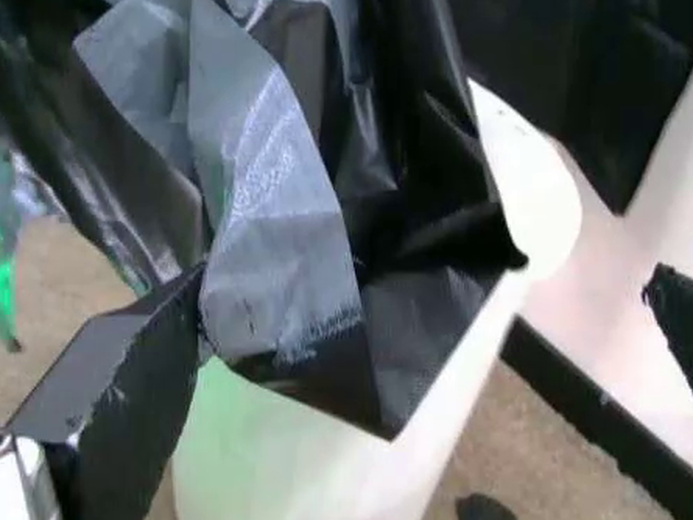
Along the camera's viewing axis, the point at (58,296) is 53.8 centimeters out.
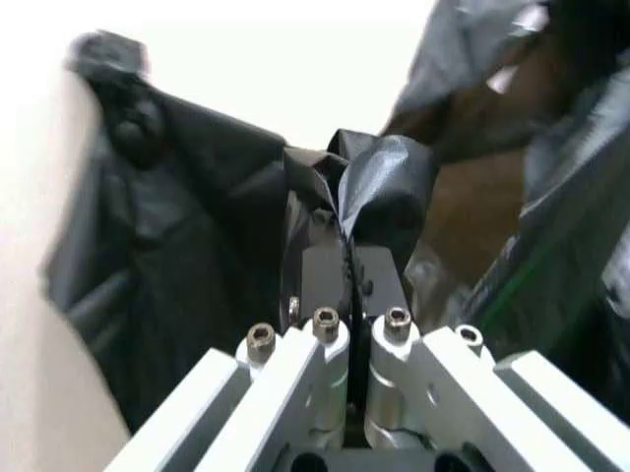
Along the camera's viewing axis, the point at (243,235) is 38.6 centimeters out.
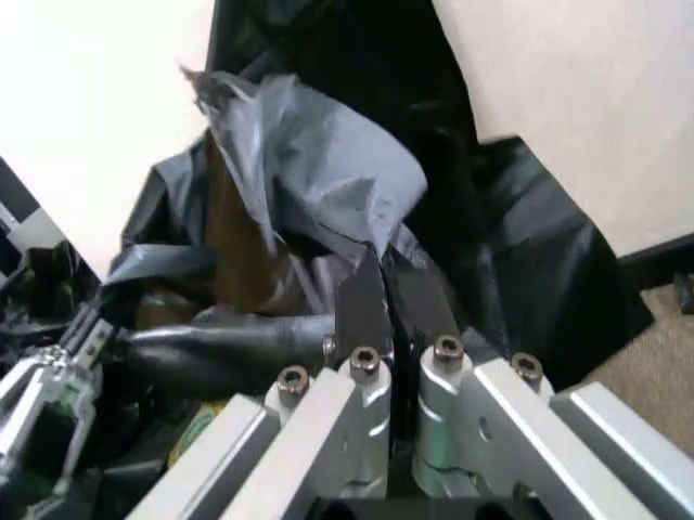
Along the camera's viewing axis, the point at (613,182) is 44.0 centimeters out.
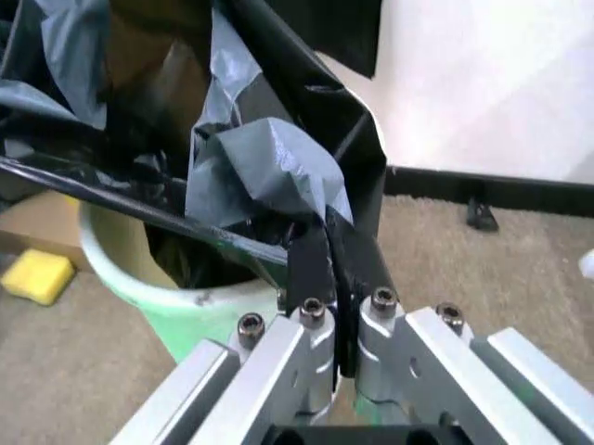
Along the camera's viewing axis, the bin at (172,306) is 17.9 centimeters out.
